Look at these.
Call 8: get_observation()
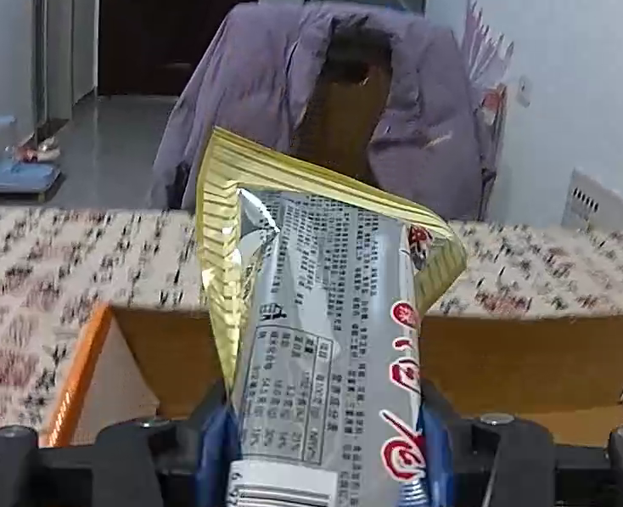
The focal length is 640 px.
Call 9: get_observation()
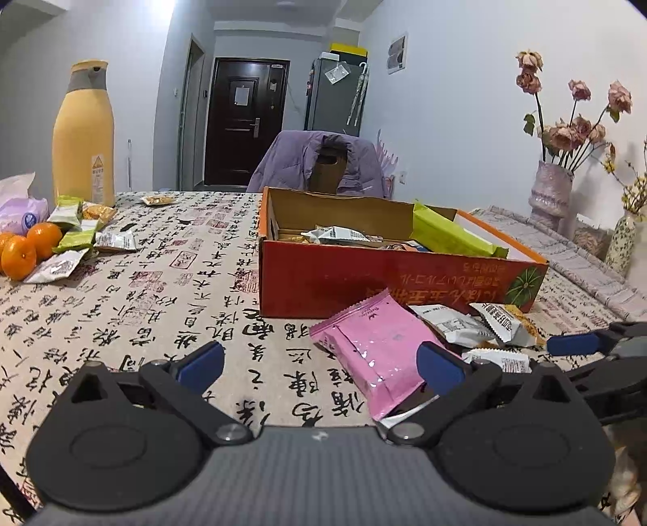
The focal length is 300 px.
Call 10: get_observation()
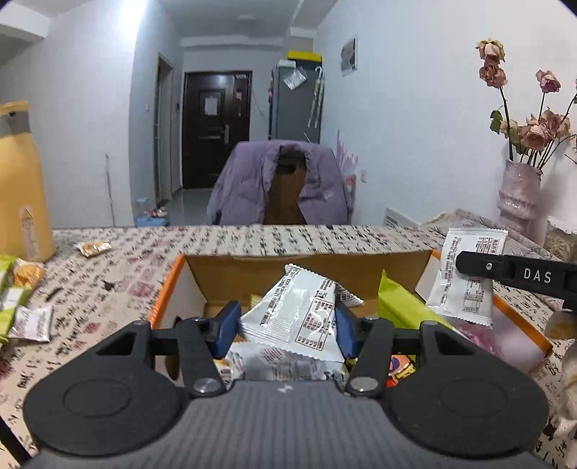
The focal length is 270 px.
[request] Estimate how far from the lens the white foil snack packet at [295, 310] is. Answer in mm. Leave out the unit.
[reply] 144
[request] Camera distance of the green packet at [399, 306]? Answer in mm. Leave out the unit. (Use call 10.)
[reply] 200
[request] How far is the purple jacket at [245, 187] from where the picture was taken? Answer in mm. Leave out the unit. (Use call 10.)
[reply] 1080
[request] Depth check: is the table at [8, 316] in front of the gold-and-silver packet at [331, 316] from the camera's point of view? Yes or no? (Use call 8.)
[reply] No.
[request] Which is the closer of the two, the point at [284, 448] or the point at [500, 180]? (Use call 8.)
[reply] point at [284, 448]
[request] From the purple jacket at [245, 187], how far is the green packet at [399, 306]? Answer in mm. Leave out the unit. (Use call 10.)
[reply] 958
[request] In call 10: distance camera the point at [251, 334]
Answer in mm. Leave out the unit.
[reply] 134
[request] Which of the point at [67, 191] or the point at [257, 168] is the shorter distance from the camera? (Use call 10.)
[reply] point at [257, 168]
